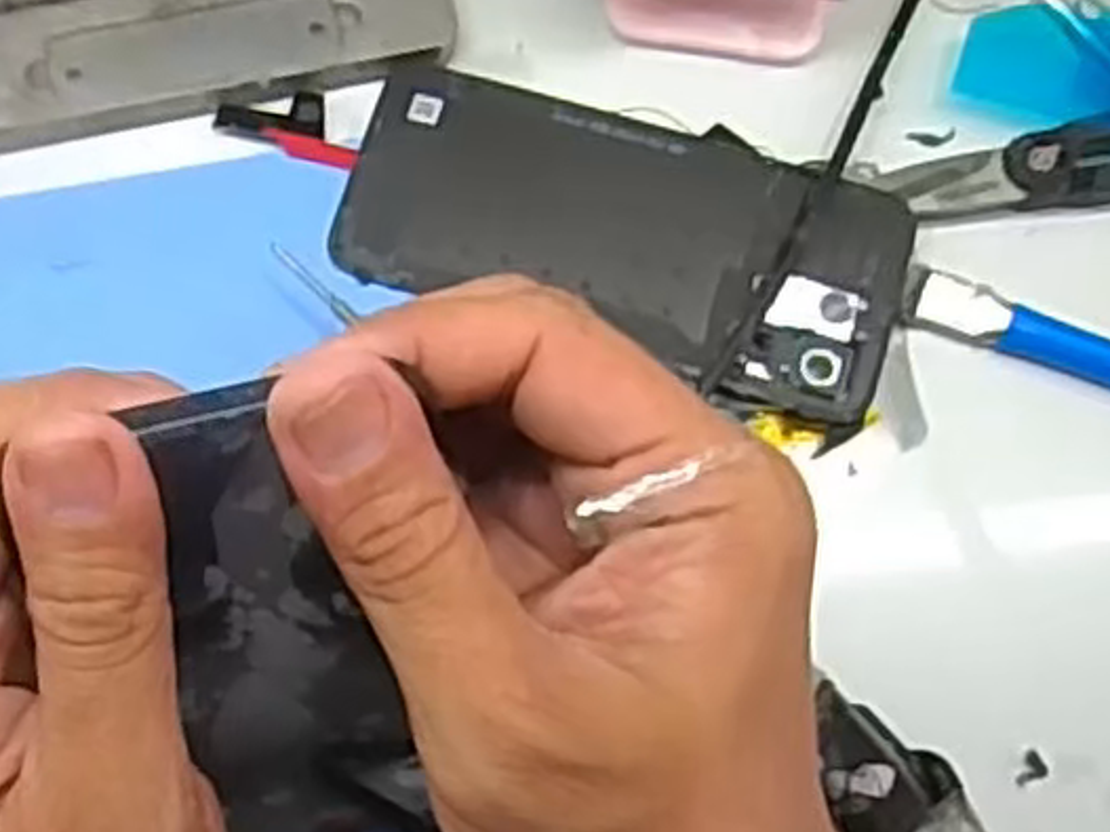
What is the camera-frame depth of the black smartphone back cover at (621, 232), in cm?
40.3
